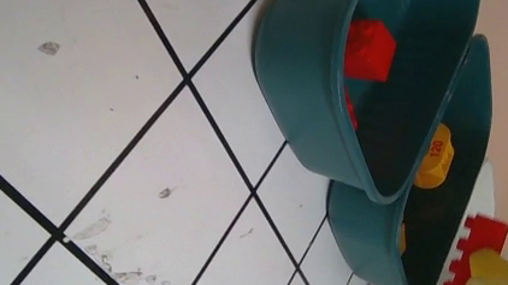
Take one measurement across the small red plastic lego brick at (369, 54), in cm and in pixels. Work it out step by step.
Actual size ≈ 4.4 cm
Opposite edges: (365, 79), (375, 21)
Apparent size = √((375 - 365)² + (79 - 21)²) = 59 px
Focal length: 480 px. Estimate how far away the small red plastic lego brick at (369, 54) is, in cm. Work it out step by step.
Depth = focal length × actual size / apparent size = 480 × 4.4 / 59 = 35.8 cm
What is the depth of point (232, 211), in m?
0.298
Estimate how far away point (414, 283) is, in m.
0.446
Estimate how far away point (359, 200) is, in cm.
36.3
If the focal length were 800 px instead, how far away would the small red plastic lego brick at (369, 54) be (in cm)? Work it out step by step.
Depth = focal length × actual size / apparent size = 800 × 4.4 / 59 = 59.7 cm
